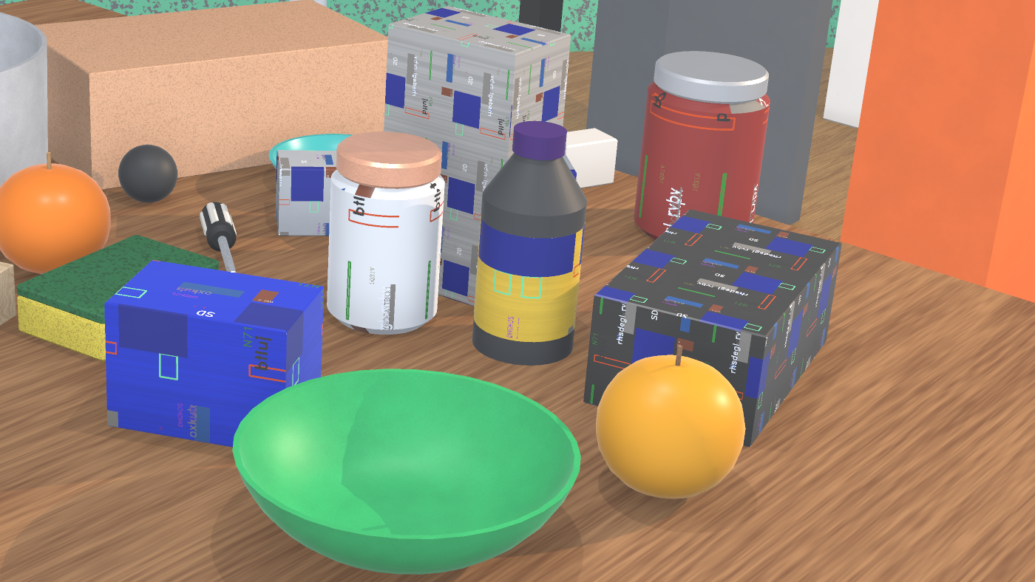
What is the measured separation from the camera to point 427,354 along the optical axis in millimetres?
985

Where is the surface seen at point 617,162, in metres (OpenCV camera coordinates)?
(0.196, -0.252, 3.341)

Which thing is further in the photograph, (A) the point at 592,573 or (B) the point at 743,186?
(B) the point at 743,186

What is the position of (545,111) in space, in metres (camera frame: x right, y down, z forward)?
(0.017, -0.108, 1.029)

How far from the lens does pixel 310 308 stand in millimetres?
872

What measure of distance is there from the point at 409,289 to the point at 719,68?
0.963 ft

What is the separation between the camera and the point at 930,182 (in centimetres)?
211.8

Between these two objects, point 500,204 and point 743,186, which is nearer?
point 500,204

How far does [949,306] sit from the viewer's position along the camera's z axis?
3.636ft

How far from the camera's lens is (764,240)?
39.77 inches

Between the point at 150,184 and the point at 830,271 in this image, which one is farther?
the point at 150,184

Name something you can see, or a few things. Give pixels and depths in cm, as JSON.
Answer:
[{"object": "box", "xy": [205, 348], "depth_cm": 85.0}, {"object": "jar", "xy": [701, 139], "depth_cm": 112.9}]

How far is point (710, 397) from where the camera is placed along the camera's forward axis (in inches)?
32.46

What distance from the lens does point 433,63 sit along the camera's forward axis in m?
1.012

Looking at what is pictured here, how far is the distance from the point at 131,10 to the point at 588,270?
288.5 centimetres

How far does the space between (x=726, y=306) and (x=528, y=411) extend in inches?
5.49

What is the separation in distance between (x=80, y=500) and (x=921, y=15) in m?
1.498

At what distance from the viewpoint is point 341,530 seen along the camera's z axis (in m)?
0.722
